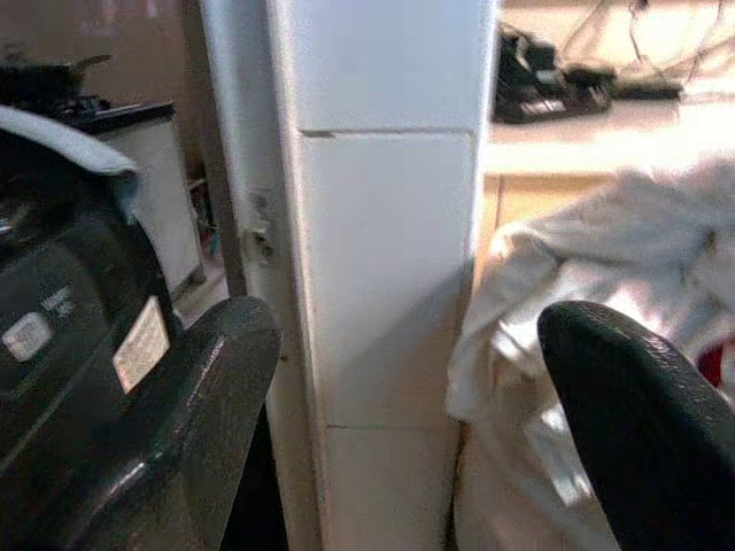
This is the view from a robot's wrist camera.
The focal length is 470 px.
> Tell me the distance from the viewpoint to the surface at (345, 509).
507 millimetres
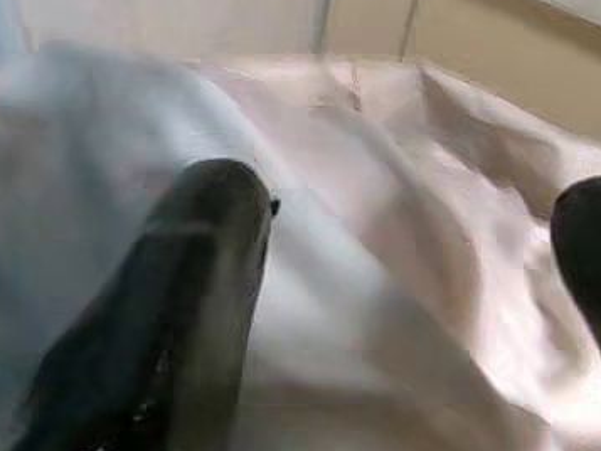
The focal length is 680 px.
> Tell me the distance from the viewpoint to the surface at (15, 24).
253 millimetres
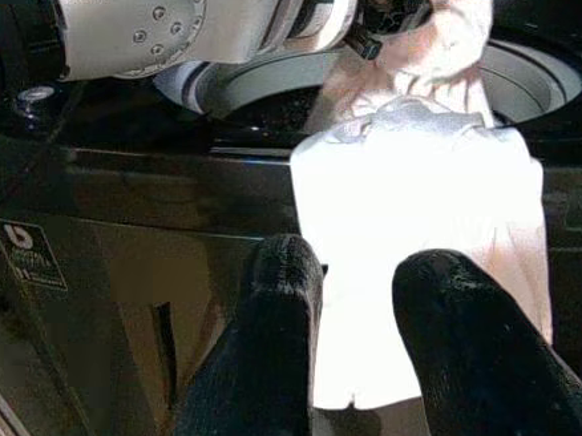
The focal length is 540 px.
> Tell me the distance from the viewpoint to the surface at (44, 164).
360 millimetres
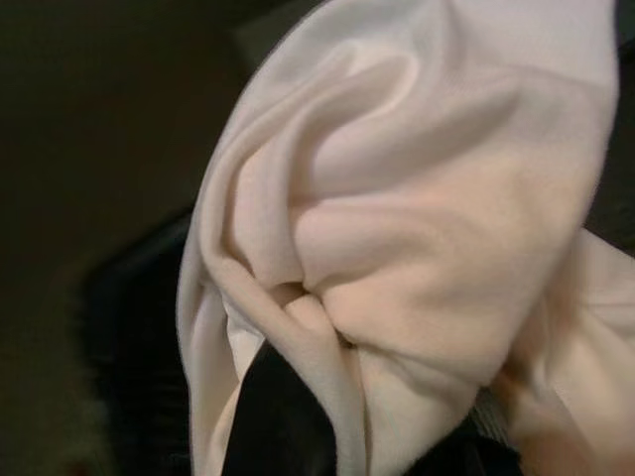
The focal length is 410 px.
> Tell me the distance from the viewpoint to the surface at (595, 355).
96 millimetres
